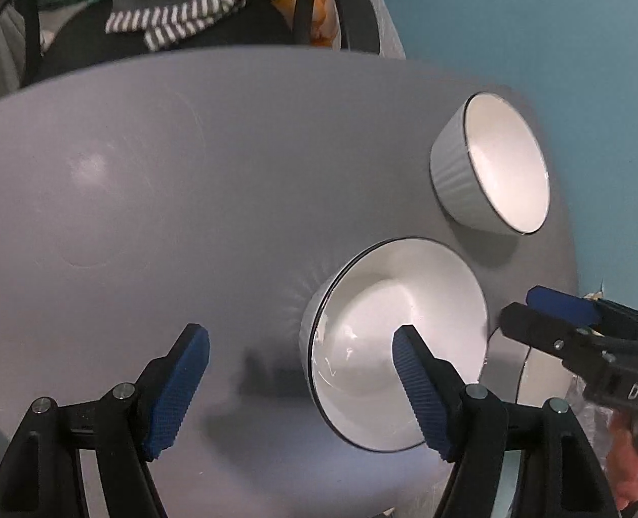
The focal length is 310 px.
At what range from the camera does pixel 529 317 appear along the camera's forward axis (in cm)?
12.7

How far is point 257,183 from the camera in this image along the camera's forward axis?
183 mm

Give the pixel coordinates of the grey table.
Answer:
[98, 189]

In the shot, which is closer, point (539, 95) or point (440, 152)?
point (440, 152)

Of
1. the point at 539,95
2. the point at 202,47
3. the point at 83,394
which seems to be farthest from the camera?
the point at 202,47

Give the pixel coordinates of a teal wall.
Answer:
[554, 7]

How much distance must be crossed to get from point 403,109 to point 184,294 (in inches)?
8.47

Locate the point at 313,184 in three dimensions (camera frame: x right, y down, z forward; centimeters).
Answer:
(-0.3, -4.8, 19.6)

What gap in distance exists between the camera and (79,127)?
0.466ft

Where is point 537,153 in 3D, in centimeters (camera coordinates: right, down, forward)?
(18.8, -8.6, 20.5)

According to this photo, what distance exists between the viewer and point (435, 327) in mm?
185

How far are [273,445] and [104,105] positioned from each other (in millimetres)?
249

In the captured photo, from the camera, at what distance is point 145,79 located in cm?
15.9

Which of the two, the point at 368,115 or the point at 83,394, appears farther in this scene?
the point at 368,115

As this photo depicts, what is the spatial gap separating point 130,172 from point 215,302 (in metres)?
0.09

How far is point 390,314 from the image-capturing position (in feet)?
0.65

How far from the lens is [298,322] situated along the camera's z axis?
186mm

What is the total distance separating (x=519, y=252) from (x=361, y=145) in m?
0.20

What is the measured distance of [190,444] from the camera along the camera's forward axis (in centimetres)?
15.6
